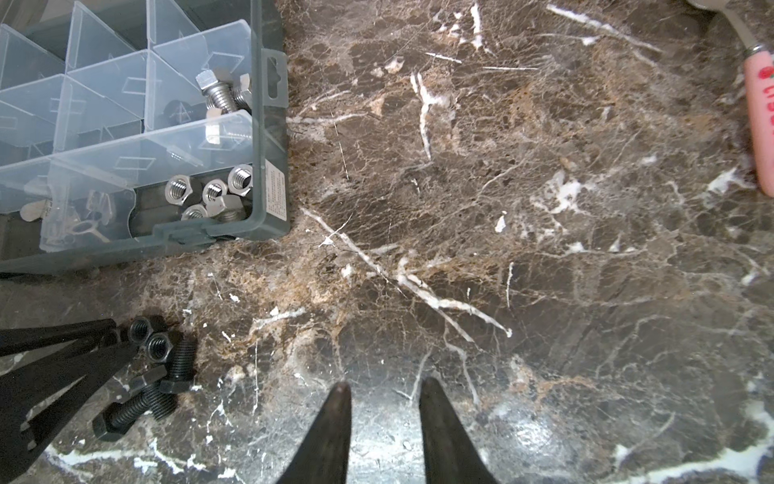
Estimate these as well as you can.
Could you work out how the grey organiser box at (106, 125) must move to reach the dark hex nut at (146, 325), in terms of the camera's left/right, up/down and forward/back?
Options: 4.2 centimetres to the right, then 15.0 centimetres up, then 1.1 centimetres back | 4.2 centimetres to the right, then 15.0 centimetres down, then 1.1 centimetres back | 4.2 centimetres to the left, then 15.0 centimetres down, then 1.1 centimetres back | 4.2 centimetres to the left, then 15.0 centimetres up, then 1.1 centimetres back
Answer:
4.2 centimetres to the right, then 15.0 centimetres down, then 1.1 centimetres back
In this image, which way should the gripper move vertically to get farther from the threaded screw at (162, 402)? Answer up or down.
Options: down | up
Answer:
up
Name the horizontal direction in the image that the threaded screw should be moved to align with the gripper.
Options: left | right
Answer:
right
